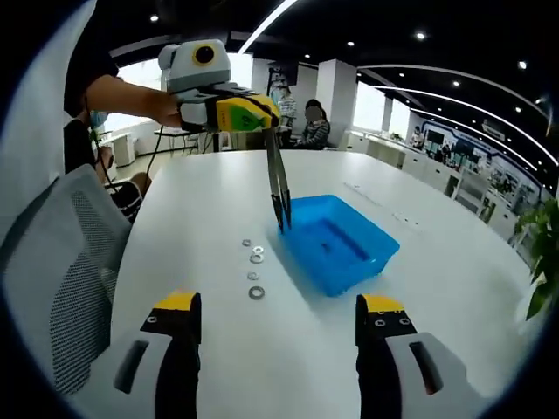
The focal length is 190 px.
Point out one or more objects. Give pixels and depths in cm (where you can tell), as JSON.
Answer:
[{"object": "washers", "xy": [257, 291], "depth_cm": 20.6}, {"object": "container", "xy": [336, 245], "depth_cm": 28.9}, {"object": "tweezers", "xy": [279, 188]}, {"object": "mesh office chair", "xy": [69, 262]}]

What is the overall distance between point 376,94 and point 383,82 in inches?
25.32

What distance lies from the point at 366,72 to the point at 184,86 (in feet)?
18.008

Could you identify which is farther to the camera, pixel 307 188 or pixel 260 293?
pixel 307 188

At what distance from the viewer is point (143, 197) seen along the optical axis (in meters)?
0.766

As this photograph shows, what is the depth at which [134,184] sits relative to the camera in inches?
28.12

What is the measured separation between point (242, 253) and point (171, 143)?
4.385m

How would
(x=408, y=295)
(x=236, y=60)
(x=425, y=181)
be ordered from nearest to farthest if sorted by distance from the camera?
(x=408, y=295) < (x=425, y=181) < (x=236, y=60)

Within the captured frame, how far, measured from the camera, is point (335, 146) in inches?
88.00

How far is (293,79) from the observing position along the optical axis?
5.054ft

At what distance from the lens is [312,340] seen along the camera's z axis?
15.5cm

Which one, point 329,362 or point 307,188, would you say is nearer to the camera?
point 329,362

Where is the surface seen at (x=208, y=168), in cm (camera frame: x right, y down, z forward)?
(-24.2, -15.0, 57.6)

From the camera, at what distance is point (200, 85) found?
16.1 cm

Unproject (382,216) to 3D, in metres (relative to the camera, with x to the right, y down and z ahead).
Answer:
(0.245, 0.006, 0.397)

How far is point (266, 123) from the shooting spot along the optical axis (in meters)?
0.121

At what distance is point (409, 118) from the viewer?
4593 mm

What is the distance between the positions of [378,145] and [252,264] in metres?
3.249
